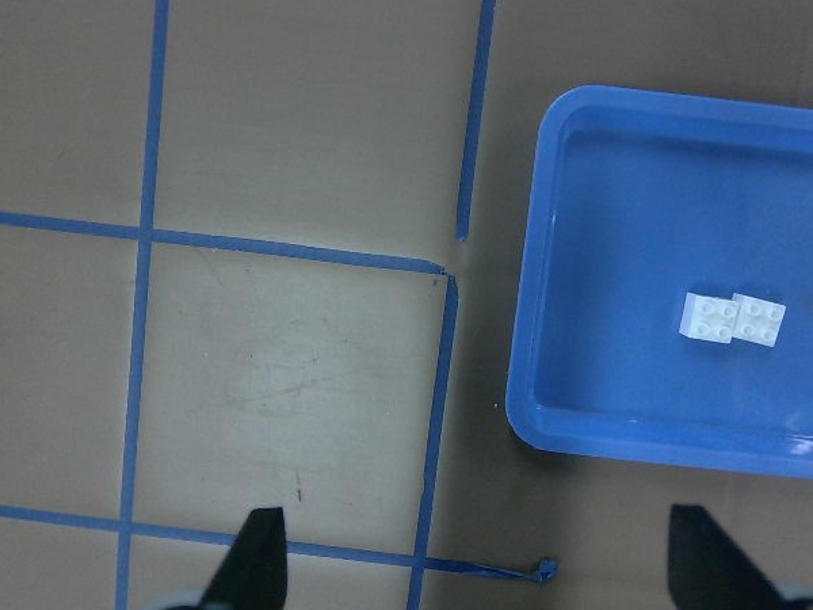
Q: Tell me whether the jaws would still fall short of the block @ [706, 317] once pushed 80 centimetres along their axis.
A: no
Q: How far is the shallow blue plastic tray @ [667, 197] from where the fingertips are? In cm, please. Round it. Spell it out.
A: thirty-eight centimetres
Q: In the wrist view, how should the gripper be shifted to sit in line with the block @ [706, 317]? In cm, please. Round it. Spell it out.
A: right: nineteen centimetres, up: zero centimetres
